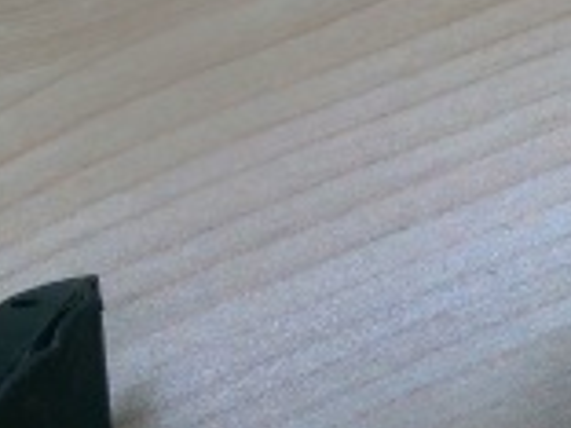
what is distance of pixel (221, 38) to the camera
14.3 cm

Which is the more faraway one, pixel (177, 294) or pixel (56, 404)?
pixel (177, 294)

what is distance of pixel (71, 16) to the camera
14.7 cm

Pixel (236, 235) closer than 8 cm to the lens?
nope

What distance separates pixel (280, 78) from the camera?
13.7 cm

